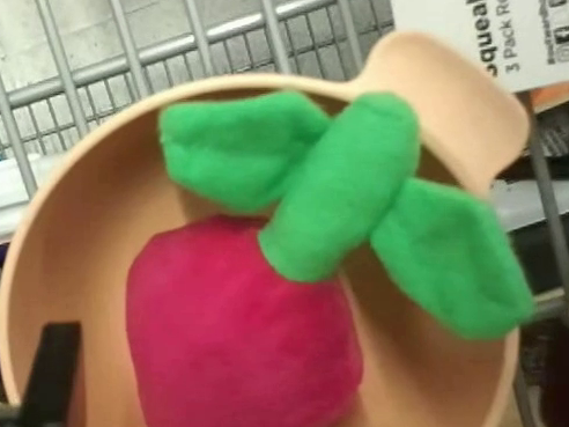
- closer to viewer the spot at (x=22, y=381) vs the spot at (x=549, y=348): The spot at (x=549, y=348)
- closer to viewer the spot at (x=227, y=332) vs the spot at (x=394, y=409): The spot at (x=227, y=332)
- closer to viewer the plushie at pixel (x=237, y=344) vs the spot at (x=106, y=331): The plushie at pixel (x=237, y=344)
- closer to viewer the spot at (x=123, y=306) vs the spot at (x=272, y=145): The spot at (x=272, y=145)
